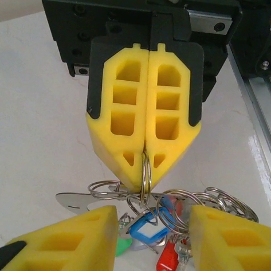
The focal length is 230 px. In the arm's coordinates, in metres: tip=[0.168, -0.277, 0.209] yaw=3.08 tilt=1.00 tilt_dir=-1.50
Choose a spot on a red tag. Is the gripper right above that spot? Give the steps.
Red tag: at (168, 257)
Where the gripper would land: (189, 248)
Offset right in the image ≈ -0.022 m
Offset up in the image ≈ -0.009 m
Image right, in the arm's axes = (cos(yaw), sin(yaw)) = (cos(3.08), sin(3.08)) = (-0.998, 0.062)
Image up, in the arm's axes = (-sin(yaw), cos(yaw)) = (-0.062, -0.998)
Move = offset right × image right + offset up × image up = -0.022 × (-0.998, 0.062) + (-0.009) × (-0.062, -0.998) = (0.023, 0.008) m
Goal = tip + move = (0.168, -0.277) + (0.023, 0.008) = (0.191, -0.269) m
Distance to move = √(0.023² + 0.008²) = 0.024 m
Lined up (within 0.02 m)? 0.024 ≥ 0.02, so no
